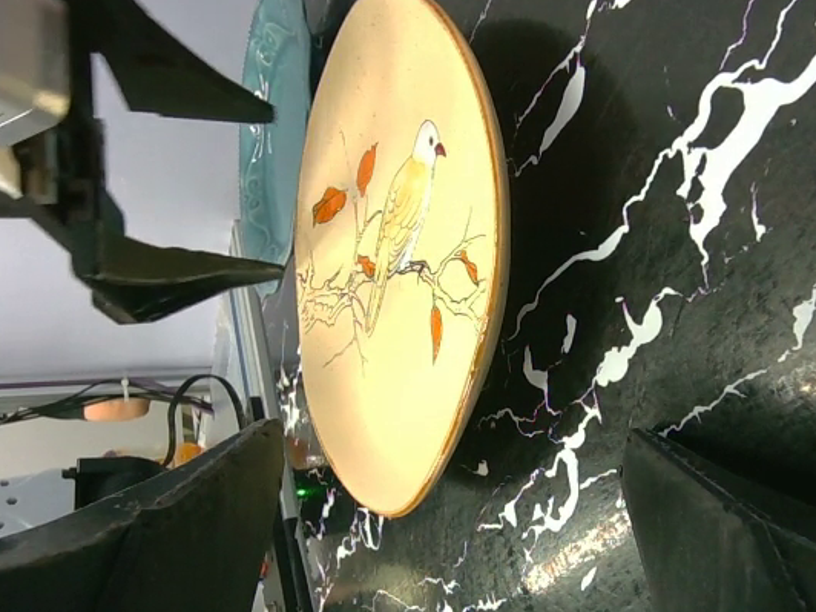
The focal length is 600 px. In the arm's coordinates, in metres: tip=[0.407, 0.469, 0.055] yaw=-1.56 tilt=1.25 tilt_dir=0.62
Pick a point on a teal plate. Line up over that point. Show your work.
Teal plate: pixel (276, 55)
Where the gripper would land: (579, 424)
Gap right in the picture ≈ -0.279 m
Gap up in the picture ≈ 0.231 m
Picture right, in the arm's axes = (cos(yaw), sin(yaw)) = (cos(-1.56), sin(-1.56)) = (0.011, -1.000)
Picture up, in the arm's axes = (-sin(yaw), cos(yaw)) = (1.000, 0.011)
Move = gap right × picture right + gap up × picture up = -0.279 × (0.011, -1.000) + 0.231 × (1.000, 0.011) = (0.228, 0.282) m
New position = tip + move = (0.407, 0.469) + (0.228, 0.282) = (0.635, 0.751) m
Length of the move = √(0.228² + 0.282²) = 0.363 m
Lined up before moving (within 0.02 m)? 0.363 ≥ 0.02, so no
